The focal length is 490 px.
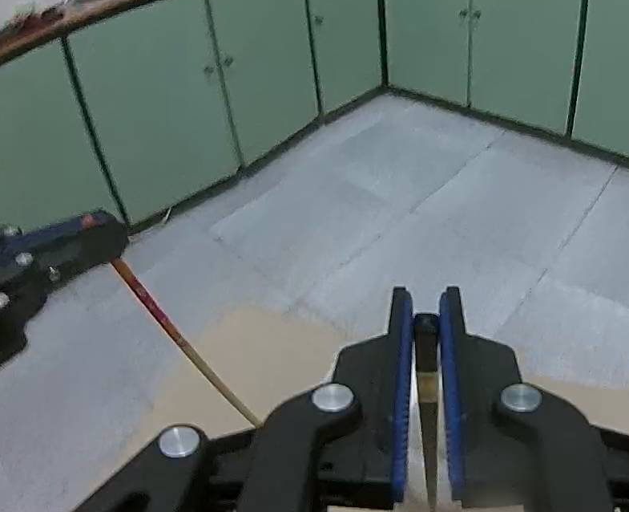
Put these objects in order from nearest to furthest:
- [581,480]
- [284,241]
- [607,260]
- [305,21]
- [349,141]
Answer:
1. [581,480]
2. [607,260]
3. [284,241]
4. [305,21]
5. [349,141]

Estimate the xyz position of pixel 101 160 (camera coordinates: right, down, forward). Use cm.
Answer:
(-70.8, -28.0, 148.4)

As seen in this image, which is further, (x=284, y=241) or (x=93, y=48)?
(x=284, y=241)

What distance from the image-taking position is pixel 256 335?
0.64 metres

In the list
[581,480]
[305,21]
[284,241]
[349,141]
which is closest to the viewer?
[581,480]

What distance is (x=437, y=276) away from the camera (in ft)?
4.46

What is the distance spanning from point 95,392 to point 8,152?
0.71 m

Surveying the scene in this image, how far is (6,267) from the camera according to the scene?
16.1 cm

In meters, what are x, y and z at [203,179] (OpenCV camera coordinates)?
(-0.414, -0.267, 1.765)

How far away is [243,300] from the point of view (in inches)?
55.56

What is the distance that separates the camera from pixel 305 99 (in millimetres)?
1943

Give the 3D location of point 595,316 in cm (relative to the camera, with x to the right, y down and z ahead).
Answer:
(72.3, 18.0, 113.7)

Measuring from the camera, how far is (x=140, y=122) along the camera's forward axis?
1502 mm

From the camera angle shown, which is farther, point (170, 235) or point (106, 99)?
point (170, 235)

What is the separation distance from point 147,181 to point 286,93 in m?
0.65

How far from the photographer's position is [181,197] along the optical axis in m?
1.74

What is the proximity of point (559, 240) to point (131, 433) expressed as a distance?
133.1cm

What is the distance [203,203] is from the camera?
5.928ft

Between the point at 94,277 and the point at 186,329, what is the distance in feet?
1.52

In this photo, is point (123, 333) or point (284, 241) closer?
point (123, 333)

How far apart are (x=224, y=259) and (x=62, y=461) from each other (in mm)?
806

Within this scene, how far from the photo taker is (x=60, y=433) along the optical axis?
3.730ft

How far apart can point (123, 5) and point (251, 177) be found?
2.716 feet
